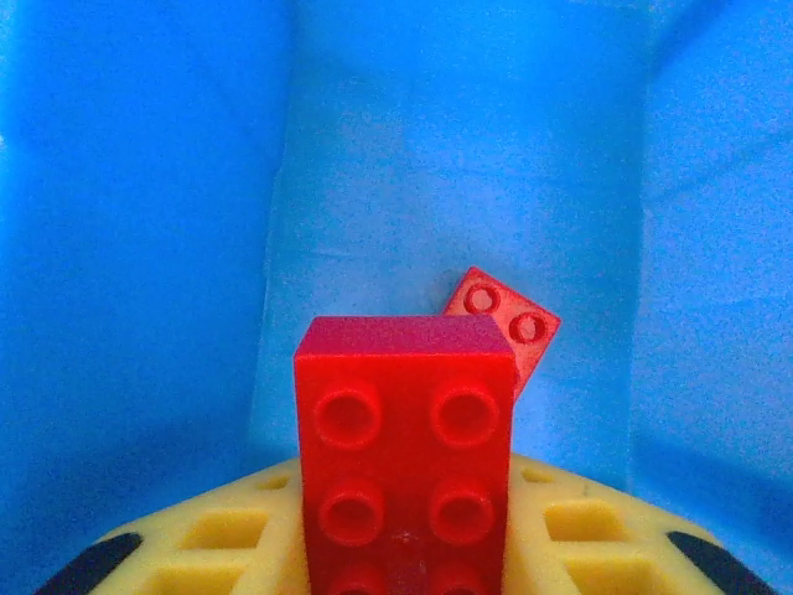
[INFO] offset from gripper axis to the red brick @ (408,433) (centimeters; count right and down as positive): [+0.0, -2.5]
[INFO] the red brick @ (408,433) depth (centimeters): 6.8
